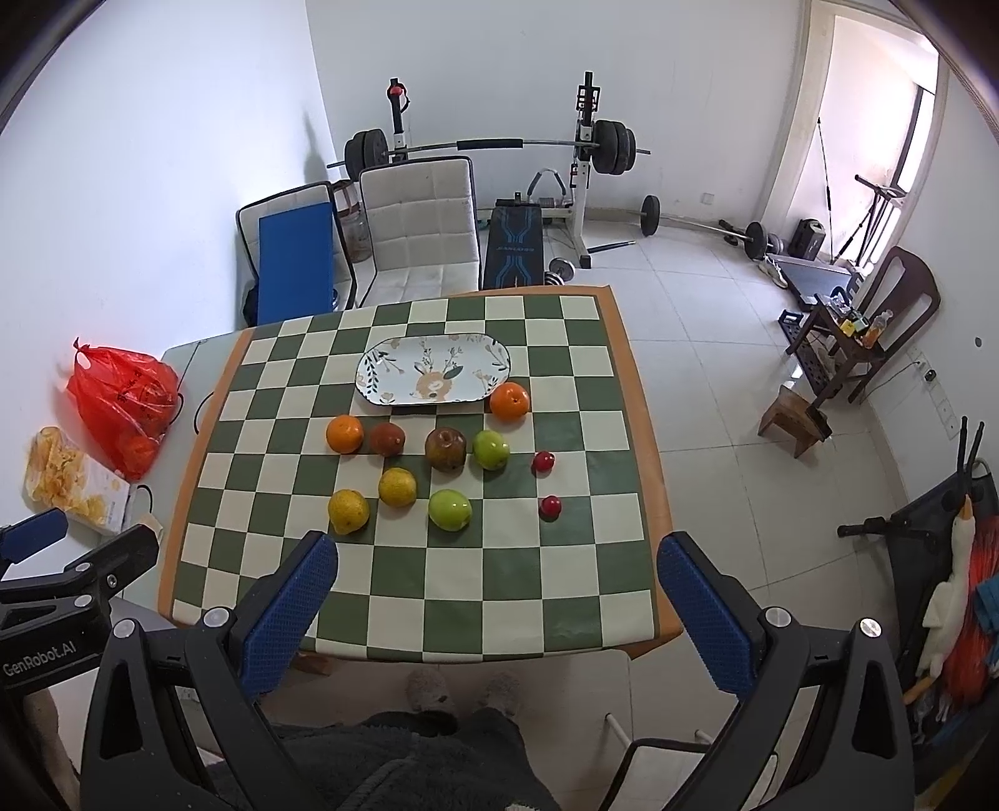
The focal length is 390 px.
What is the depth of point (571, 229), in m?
2.13
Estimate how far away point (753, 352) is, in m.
1.66
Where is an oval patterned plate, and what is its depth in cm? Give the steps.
Location: (418, 370)
Edges: (357, 374), (509, 365)
Span in the image = √((509 - 357)² + (374 - 365)²) = 152 px
Physical span ≈ 27.5 cm
Depth = focal length × physical span / span in the image = 390 × 27.5 / 152 = 70.6 cm
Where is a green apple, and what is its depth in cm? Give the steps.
Location: (491, 448)
Edges: (491, 430), (491, 470)
Span in the image = 470 - 430 = 40 px
Physical span ≈ 5.8 cm
Depth = focal length × physical span / span in the image = 390 × 5.8 / 40 = 56.5 cm
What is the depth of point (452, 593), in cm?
48.3
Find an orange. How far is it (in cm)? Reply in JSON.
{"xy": [344, 432], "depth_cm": 57.4}
